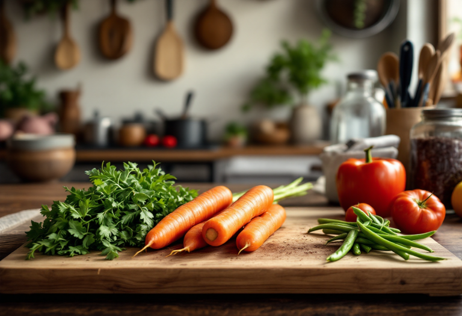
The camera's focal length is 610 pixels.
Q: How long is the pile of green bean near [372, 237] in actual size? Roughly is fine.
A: 7 inches.
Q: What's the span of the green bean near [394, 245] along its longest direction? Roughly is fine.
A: 4 inches.
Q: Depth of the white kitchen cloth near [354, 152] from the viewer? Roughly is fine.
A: 39 inches.
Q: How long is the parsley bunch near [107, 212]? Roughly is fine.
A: 9 inches.
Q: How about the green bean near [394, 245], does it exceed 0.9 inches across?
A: No.
